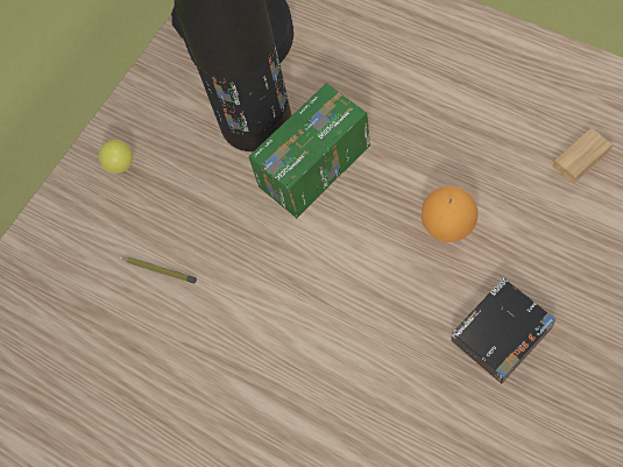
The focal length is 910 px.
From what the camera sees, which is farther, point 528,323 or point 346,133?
point 346,133

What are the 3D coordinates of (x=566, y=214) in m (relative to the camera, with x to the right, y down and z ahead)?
(0.283, -0.021, 1.009)

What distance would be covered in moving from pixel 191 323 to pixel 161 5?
3.747 feet

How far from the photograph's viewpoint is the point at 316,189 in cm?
103.1

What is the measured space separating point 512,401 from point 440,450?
9.0cm

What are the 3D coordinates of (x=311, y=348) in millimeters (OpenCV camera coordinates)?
(0, 123, 976)

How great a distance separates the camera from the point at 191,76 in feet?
3.738

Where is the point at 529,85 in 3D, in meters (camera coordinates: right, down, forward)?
(0.260, -0.177, 1.083)

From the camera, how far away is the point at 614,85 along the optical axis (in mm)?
1071

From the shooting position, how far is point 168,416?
96.2cm

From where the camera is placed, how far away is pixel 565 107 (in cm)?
106.6

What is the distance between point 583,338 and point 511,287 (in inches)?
3.62

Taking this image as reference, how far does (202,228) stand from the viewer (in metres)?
1.049

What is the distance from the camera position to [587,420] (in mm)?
915

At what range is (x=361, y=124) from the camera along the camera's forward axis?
101.2 cm

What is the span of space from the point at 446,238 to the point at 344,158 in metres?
0.152

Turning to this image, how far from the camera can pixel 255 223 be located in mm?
1045

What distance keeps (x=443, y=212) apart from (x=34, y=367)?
474mm

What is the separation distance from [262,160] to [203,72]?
11.3cm
